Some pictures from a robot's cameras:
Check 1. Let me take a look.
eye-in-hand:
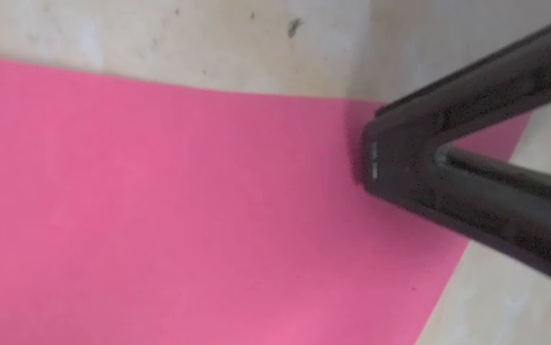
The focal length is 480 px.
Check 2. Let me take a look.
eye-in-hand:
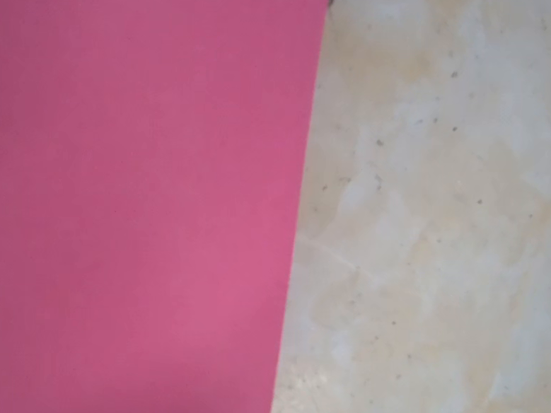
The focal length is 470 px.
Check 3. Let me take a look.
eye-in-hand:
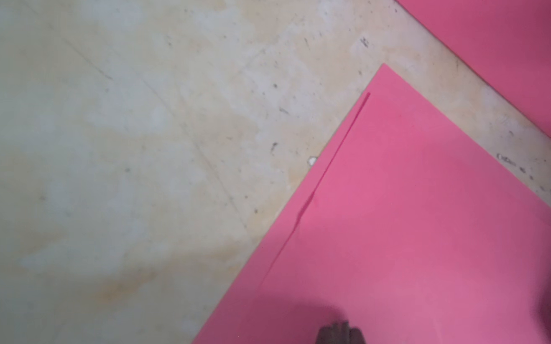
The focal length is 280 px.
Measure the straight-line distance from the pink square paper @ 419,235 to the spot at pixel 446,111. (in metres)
0.049
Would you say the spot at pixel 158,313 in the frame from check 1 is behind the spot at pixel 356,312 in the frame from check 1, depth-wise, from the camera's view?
No.
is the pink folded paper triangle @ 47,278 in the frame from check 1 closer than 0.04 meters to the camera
No.
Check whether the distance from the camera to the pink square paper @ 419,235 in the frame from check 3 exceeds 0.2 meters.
No.
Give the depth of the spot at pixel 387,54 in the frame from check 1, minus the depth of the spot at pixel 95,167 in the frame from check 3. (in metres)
0.041
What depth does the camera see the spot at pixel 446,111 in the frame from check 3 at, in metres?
0.104
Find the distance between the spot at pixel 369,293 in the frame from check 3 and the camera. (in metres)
0.093
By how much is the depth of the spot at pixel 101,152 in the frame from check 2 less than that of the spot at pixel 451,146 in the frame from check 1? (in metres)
0.030
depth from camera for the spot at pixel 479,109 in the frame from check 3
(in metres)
0.105
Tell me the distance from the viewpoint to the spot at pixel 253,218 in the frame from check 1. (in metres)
0.102
